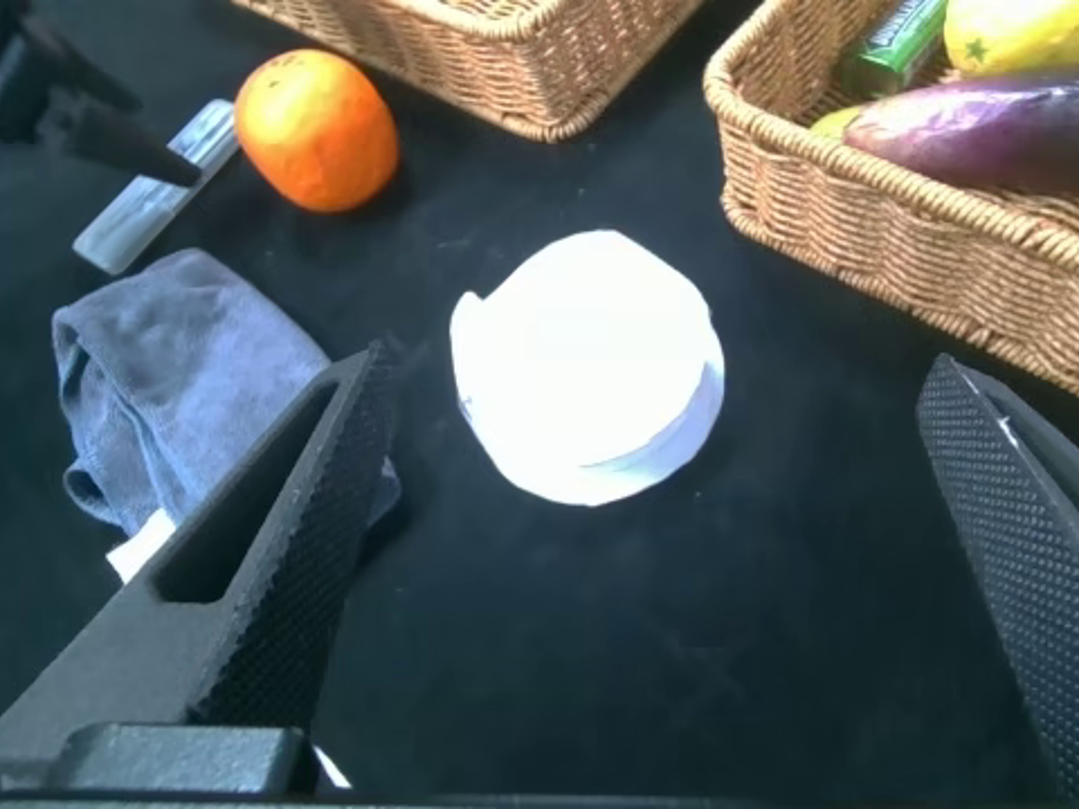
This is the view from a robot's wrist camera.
### will need to grip the roll, how wide is it
No need to be exact. Don't use digits.
One hundred millimetres.

### For this image, determine the depth of the roll. No need to be exact. Don't use digits.
Two hundred seventy-one millimetres.

